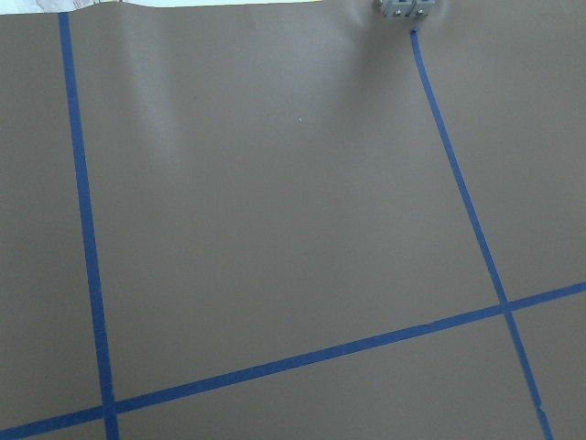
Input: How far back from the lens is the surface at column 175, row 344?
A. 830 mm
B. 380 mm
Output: B
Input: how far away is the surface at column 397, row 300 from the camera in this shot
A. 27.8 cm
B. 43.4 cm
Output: B
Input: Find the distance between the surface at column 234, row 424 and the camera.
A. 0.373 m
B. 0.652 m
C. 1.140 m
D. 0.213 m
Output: A
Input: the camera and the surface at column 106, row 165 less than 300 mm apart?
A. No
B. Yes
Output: A
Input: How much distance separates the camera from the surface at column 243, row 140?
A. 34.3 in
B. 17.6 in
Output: B
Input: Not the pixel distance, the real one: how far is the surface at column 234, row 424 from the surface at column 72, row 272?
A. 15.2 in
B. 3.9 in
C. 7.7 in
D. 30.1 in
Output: C
